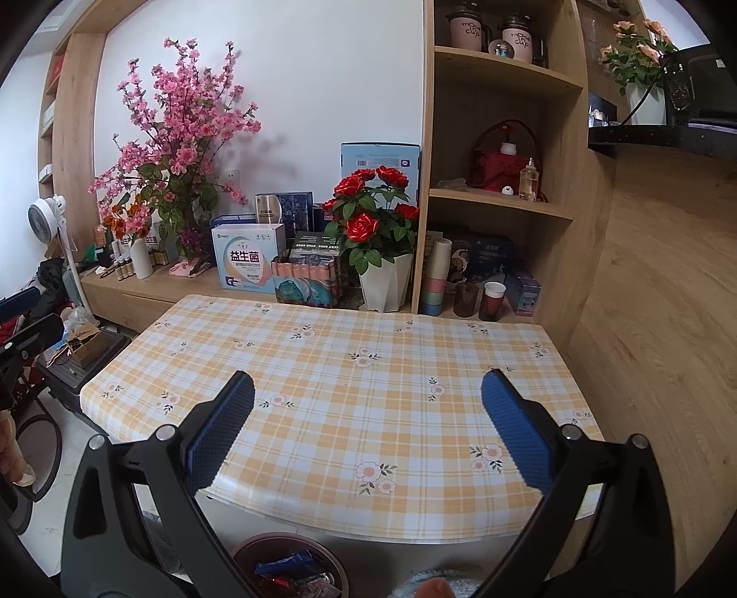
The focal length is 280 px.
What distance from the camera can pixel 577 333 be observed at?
71.4cm

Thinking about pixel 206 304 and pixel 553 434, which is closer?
pixel 553 434

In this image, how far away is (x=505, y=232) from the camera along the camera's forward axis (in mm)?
965

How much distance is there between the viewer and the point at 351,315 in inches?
31.34

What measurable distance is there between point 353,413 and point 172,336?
56.3cm

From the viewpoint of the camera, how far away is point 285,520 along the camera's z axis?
305mm

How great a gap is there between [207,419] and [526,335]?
0.822 metres

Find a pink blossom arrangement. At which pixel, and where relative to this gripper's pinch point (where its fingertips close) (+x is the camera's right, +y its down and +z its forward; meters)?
(180, 137), offset (-0.690, -0.609, 0.615)

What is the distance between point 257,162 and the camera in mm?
1036

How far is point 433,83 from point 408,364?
2.163 feet

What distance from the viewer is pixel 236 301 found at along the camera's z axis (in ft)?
2.773

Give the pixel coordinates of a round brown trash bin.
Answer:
(288,568)

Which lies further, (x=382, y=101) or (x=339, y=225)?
(x=382, y=101)

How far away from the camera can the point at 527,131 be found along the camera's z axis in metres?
0.733

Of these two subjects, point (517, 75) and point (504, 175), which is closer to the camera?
point (517, 75)

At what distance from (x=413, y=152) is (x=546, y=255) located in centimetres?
55.0

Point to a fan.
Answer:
(46, 215)

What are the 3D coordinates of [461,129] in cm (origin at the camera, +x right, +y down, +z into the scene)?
(31.7, -56.8, 81.9)

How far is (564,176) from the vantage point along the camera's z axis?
0.623 m

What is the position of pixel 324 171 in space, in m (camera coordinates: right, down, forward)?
(-0.173, -0.475, 1.017)
